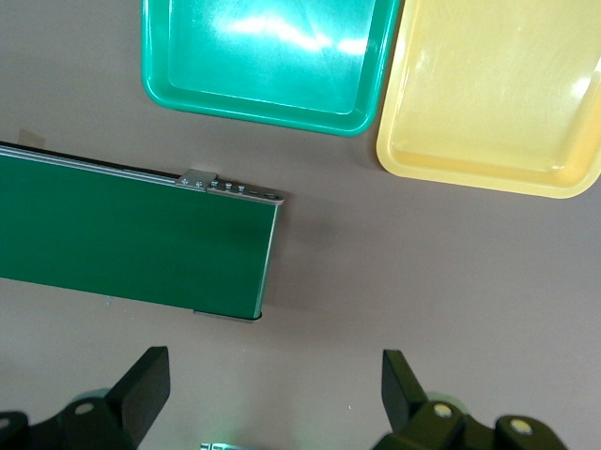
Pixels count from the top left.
How far ahead along the tool axis is the yellow tray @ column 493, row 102 from the TCP? Answer: Close to 265 mm.
To aim straight at the yellow tray, how far up or down in the gripper's own frame should the gripper travel? Answer: Jog 171 mm up.
If the gripper were to line up with the yellow tray, would it shift left or right? Answer: That's right.
